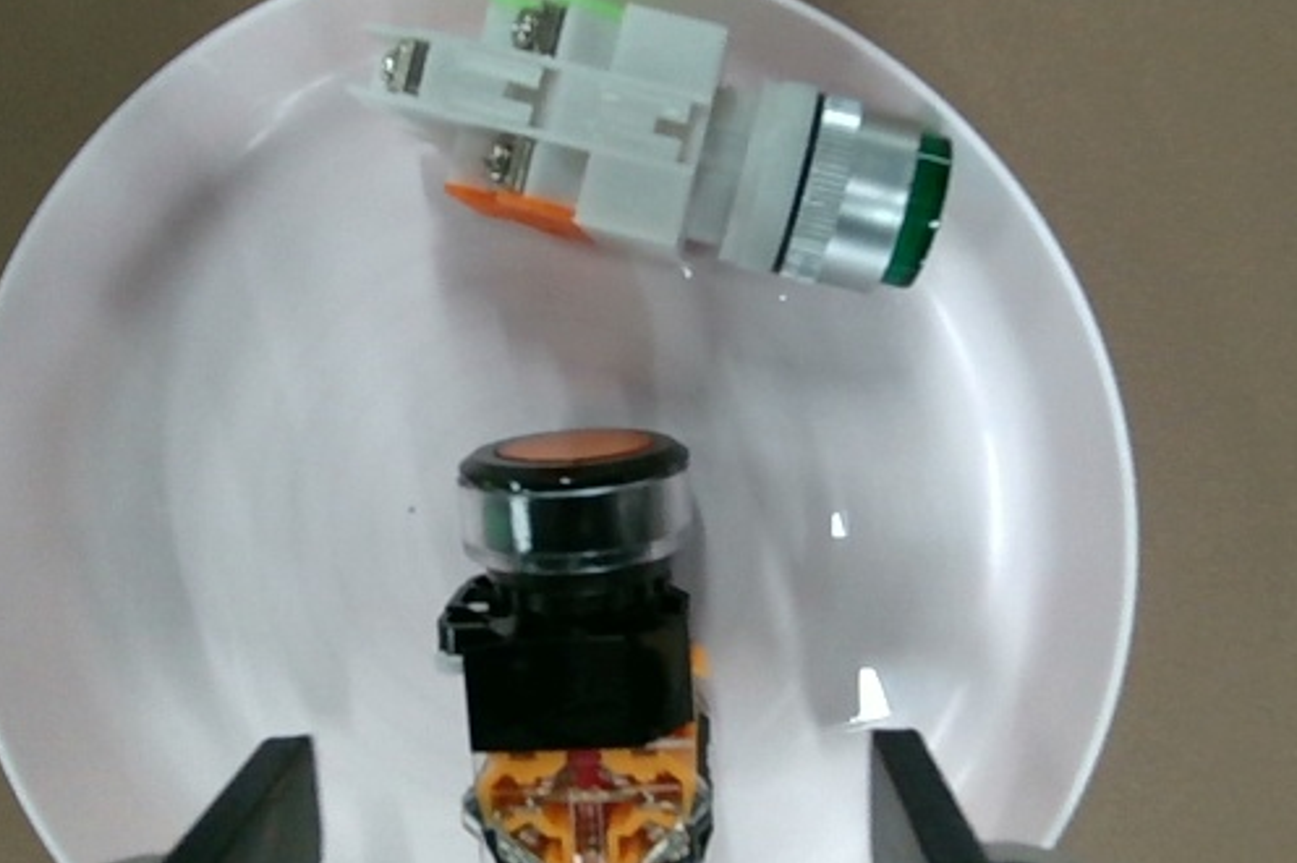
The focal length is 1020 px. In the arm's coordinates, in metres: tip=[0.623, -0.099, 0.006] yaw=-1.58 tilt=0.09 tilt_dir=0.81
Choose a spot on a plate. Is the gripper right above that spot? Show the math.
Plate: pixel (249, 338)
Spot straight below the gripper: (593, 756)
Offset right in the image ≈ -0.058 m
Offset up in the image ≈ 0.068 m
Image right, in the arm's axes = (cos(yaw), sin(yaw)) = (cos(-1.58), sin(-1.58)) = (-0.009, -1.000)
Image up, in the arm's axes = (-sin(yaw), cos(yaw)) = (1.000, -0.009)
Move = offset right × image right + offset up × image up = -0.058 × (-0.009, -1.000) + 0.068 × (1.000, -0.009) = (0.069, 0.057) m
New position = tip + move = (0.623, -0.099) + (0.069, 0.057) = (0.692, -0.042) m
Length of the move = √(0.069² + 0.057²) = 0.089 m
Lined up (within 0.02 m)? 0.089 ≥ 0.02, so no
